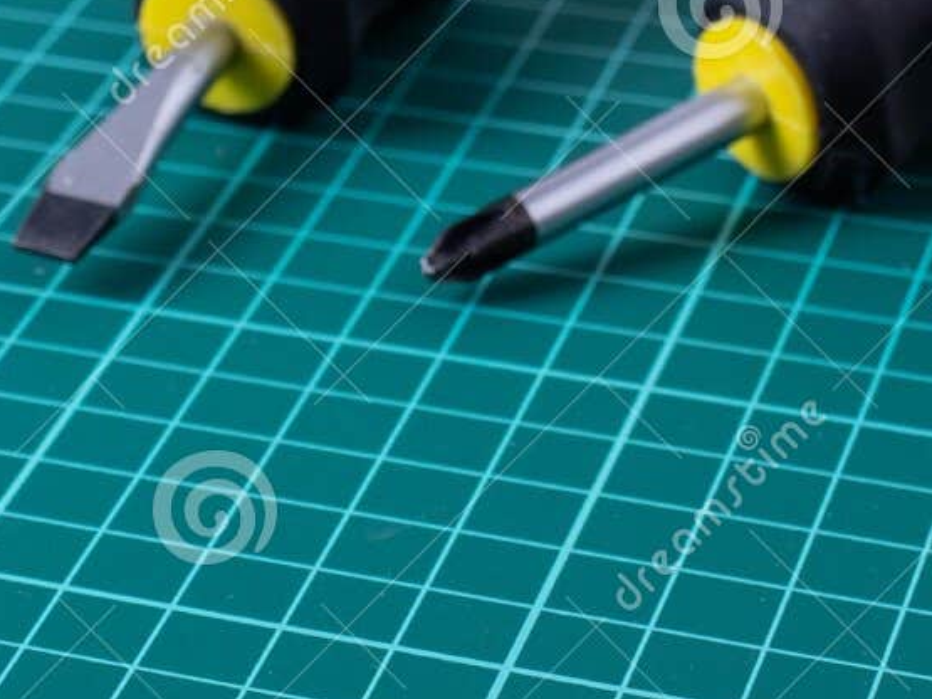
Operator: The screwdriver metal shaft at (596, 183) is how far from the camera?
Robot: Approx. 44.9 cm
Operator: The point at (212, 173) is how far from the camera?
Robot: Approx. 47.0 cm
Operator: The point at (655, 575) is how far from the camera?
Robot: Approx. 41.4 cm
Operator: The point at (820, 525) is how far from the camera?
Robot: Approx. 41.8 cm
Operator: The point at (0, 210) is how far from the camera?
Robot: Approx. 46.6 cm
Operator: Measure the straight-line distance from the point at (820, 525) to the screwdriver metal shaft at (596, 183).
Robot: Approx. 5.0 cm
